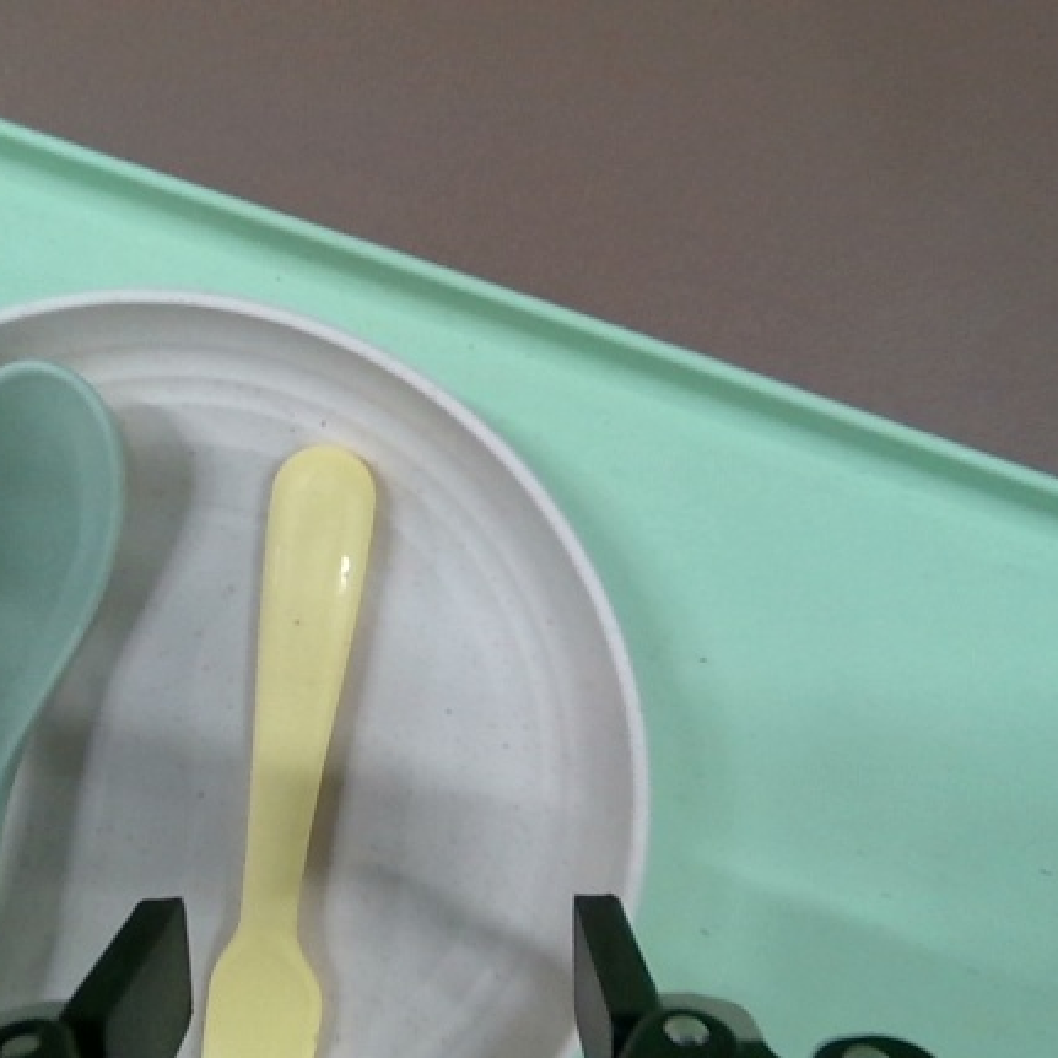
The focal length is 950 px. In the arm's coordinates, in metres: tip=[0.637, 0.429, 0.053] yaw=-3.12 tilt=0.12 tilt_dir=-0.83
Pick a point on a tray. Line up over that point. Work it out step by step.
Tray: pixel (931, 664)
Where the gripper would land: (409, 855)
Offset right in the picture: about 0.113 m
Offset up in the picture: about 0.043 m
Picture right, in the arm's axes = (cos(yaw), sin(yaw)) = (cos(-3.12), sin(-3.12)) = (-1.000, -0.022)
Picture up, in the arm's axes = (-sin(yaw), cos(yaw)) = (0.022, -1.000)
Move = offset right * picture right + offset up * picture up = 0.113 * (-1.000, -0.022) + 0.043 * (0.022, -1.000) = (-0.112, -0.045) m
New position = tip + move = (0.637, 0.429) + (-0.112, -0.045) = (0.525, 0.384) m
Length of the move = sqrt((-0.112)^2 + (-0.045)^2) = 0.121 m
Lined up before moving (within 0.02 m)? 0.121 >= 0.02, so no
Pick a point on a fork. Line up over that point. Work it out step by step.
Fork: pixel (266, 995)
Where the gripper would land: (409, 855)
Offset right in the picture: about -0.031 m
Offset up in the picture: about -0.027 m
Picture right, in the arm's axes = (cos(yaw), sin(yaw)) = (cos(-3.12), sin(-3.12)) = (-1.000, -0.022)
Picture up, in the arm's axes = (-sin(yaw), cos(yaw)) = (0.022, -1.000)
Move = offset right * picture right + offset up * picture up = -0.031 * (-1.000, -0.022) + (-0.027) * (0.022, -1.000) = (0.030, 0.028) m
New position = tip + move = (0.637, 0.429) + (0.030, 0.028) = (0.667, 0.457) m
Length of the move = sqrt(0.030^2 + 0.028^2) = 0.041 m
Lined up before moving (within 0.02 m)? 0.041 >= 0.02, so no
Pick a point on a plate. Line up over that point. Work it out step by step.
Plate: pixel (489, 779)
Where the gripper would land: (409, 855)
Offset right in the picture: about 0.017 m
Offset up in the picture: about 0.018 m
Picture right, in the arm's axes = (cos(yaw), sin(yaw)) = (cos(-3.12), sin(-3.12)) = (-1.000, -0.022)
Picture up, in the arm's axes = (-sin(yaw), cos(yaw)) = (0.022, -1.000)
Move = offset right * picture right + offset up * picture up = 0.017 * (-1.000, -0.022) + 0.018 * (0.022, -1.000) = (-0.017, -0.018) m
New position = tip + move = (0.637, 0.429) + (-0.017, -0.018) = (0.620, 0.411) m
Length of the move = sqrt((-0.017)^2 + (-0.018)^2) = 0.025 m
Lined up before moving (within 0.02 m)? 0.025 >= 0.02, so no
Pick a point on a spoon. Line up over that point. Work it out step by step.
Spoon: pixel (35, 472)
Where the gripper would land: (409, 855)
Offset right in the picture: about -0.073 m
Offset up in the picture: about 0.085 m
Picture right, in the arm's axes = (cos(yaw), sin(yaw)) = (cos(-3.12), sin(-3.12)) = (-1.000, -0.022)
Picture up, in the arm's axes = (-sin(yaw), cos(yaw)) = (0.022, -1.000)
Move = offset right * picture right + offset up * picture up = -0.073 * (-1.000, -0.022) + 0.085 * (0.022, -1.000) = (0.075, -0.083) m
New position = tip + move = (0.637, 0.429) + (0.075, -0.083) = (0.712, 0.346) m
Length of the move = sqrt(0.075^2 + (-0.083)^2) = 0.112 m
Lined up before moving (within 0.02 m)? 0.112 >= 0.02, so no
